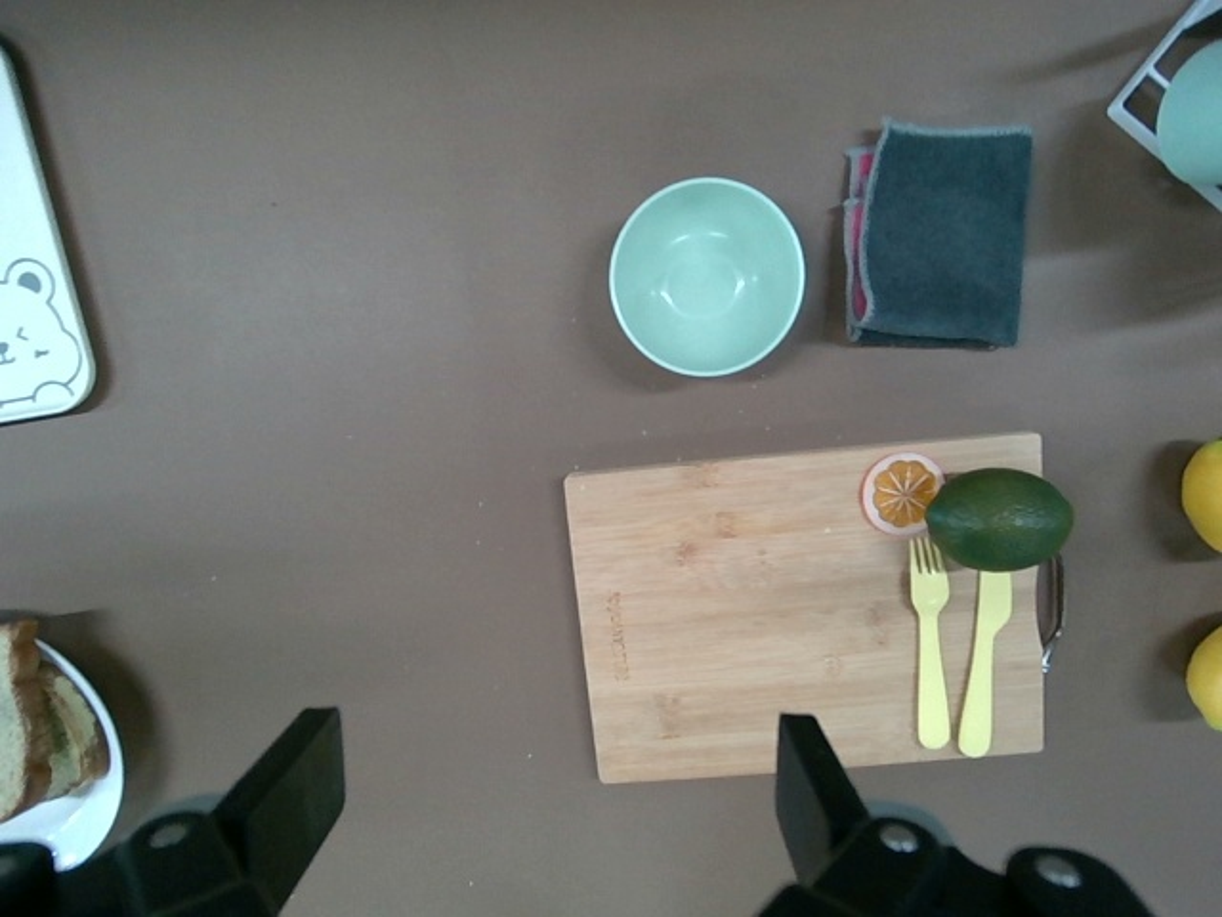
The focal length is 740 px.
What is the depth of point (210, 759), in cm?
58.7
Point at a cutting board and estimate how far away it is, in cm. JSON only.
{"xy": [745, 597], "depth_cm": 52.6}
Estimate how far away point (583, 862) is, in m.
0.58
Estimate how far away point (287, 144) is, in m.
0.51
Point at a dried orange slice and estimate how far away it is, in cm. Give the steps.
Position in the image: (902, 486)
Endpoints: (884, 529), (915, 453)
Size in pixels = sqrt((915 - 884)^2 + (529 - 453)^2) = 82 px
Actual size ≈ 5.6 cm
Distance from the camera = focal length * actual size / size in pixels = 740 * 5.6 / 82 = 50.5 cm
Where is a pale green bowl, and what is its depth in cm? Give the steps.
Position in the image: (707, 258)
Endpoints: (707, 178), (707, 375)
Size in pixels = 375 - 178 = 197 px
Actual size ≈ 11.9 cm
Distance from the camera = focal length * actual size / size in pixels = 740 * 11.9 / 197 = 44.7 cm
